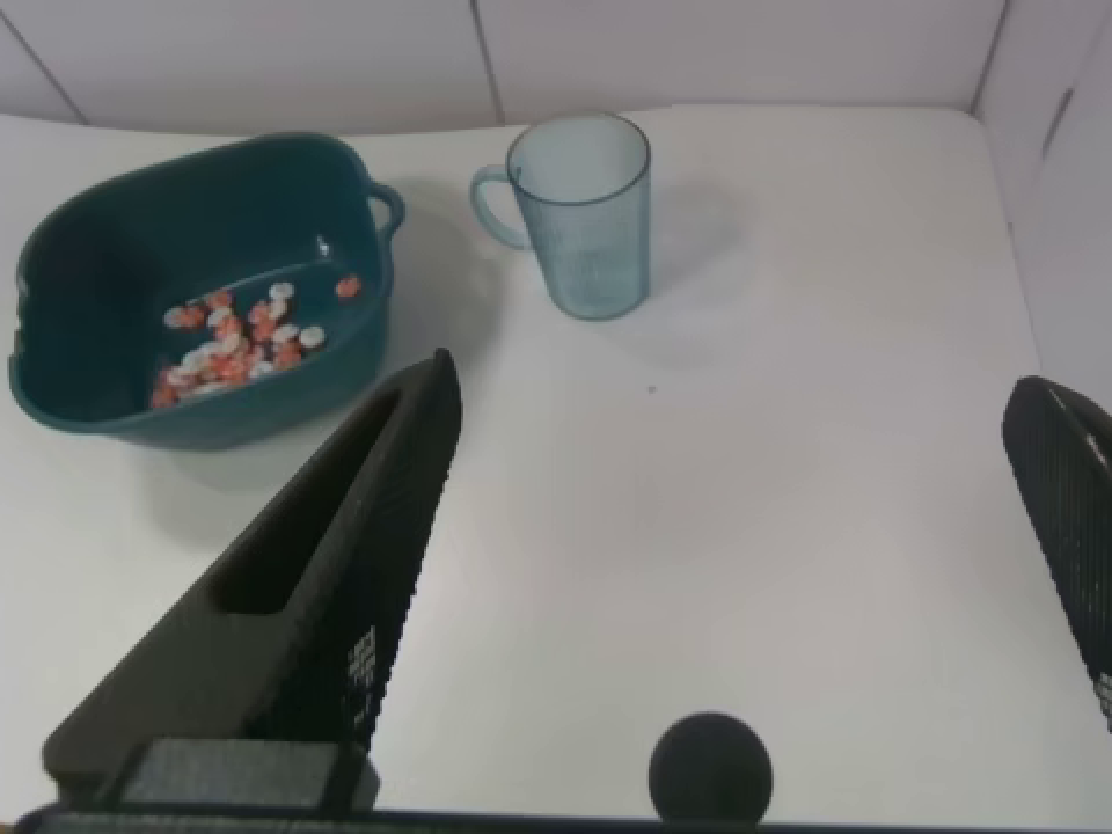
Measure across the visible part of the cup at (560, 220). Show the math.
Real size ≈ 11.8 cm
Edges: (560, 119), (560, 309)
Size in pixels = 309 − 119 = 190 px
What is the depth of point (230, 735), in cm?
6.7
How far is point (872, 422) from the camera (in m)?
0.459
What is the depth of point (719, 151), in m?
0.600
